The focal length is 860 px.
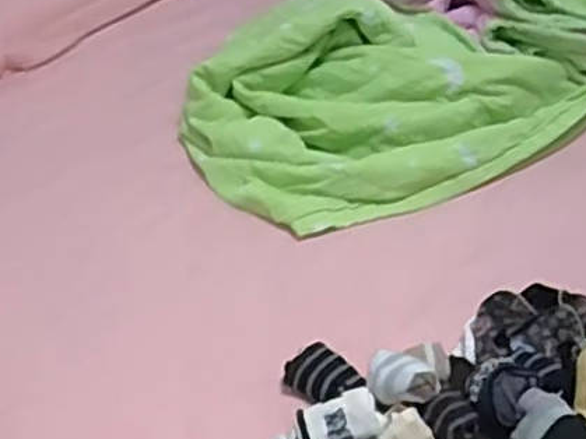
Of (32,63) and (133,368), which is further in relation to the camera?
(32,63)

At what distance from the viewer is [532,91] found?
1.31m

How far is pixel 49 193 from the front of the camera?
130.4 centimetres

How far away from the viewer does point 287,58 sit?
1.30 metres

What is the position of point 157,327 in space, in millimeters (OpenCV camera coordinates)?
(-171, 138, 1094)

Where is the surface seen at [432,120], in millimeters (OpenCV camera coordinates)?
(204, -143, 1247)

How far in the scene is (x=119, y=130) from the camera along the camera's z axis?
138.8 centimetres

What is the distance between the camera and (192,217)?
1238mm

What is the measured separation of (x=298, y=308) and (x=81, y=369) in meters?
0.27

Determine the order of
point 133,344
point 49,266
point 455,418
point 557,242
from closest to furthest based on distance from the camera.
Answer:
1. point 455,418
2. point 133,344
3. point 49,266
4. point 557,242

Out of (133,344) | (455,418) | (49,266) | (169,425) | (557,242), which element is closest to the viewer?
(455,418)

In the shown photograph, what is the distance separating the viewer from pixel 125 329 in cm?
109.5

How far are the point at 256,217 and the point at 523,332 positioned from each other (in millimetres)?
417

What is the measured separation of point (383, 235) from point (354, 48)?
313 millimetres

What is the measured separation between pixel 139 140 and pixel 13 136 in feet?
0.64

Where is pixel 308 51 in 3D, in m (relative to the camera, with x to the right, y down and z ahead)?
(0.024, -0.254, 1.310)

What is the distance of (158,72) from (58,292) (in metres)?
0.46

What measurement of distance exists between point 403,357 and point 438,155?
0.41 meters

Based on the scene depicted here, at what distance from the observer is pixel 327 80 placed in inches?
52.18

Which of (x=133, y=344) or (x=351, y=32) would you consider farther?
(x=351, y=32)

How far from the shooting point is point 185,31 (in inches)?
58.74

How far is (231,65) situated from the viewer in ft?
4.27

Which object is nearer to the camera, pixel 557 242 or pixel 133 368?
pixel 133 368
